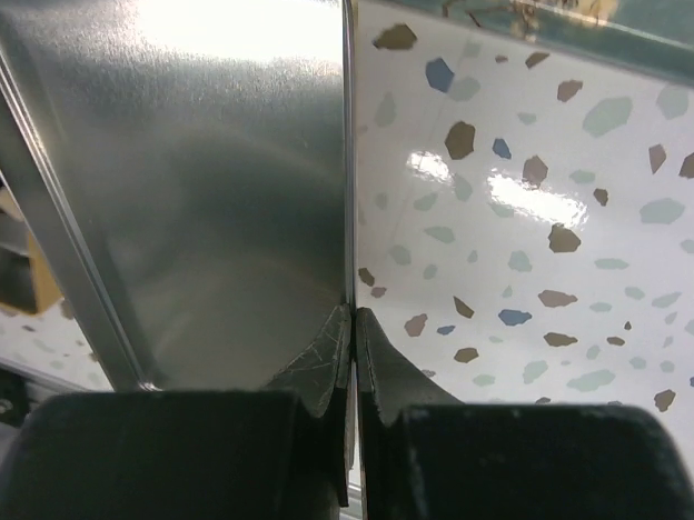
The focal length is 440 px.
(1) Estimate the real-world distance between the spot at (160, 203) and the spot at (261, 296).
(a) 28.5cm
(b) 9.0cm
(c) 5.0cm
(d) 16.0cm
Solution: c
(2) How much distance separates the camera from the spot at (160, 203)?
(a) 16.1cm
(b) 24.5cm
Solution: a
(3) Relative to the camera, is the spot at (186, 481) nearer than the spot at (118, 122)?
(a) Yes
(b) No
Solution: a
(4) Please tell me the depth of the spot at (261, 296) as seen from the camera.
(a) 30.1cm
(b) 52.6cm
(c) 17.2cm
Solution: c
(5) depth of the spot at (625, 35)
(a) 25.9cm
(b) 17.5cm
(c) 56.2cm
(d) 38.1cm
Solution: b
